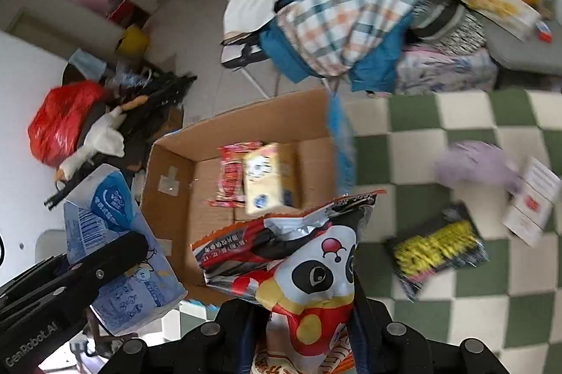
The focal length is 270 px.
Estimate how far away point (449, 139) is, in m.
0.304
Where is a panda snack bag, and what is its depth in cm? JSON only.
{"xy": [300, 284], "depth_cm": 8.3}
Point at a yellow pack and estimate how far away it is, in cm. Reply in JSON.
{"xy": [268, 177], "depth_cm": 34.6}
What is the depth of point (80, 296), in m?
0.086
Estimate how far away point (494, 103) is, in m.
0.278
